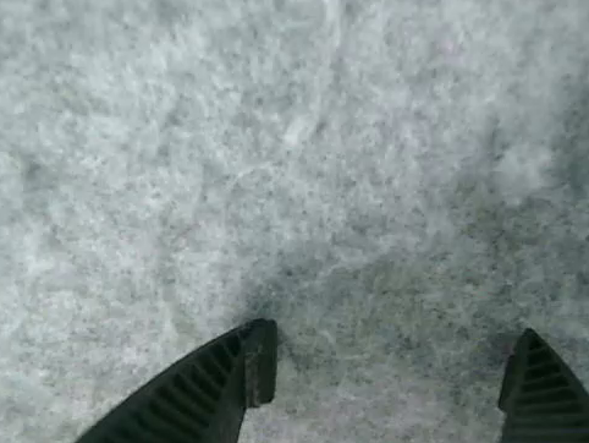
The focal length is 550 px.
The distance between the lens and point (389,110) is 105 millimetres.
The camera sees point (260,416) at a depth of 122 millimetres.
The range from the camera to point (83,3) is 99 millimetres.
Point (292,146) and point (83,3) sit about 44 millimetres from each other.
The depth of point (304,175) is 108 millimetres.
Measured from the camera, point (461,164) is 108 millimetres away.
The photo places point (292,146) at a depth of 107 millimetres.
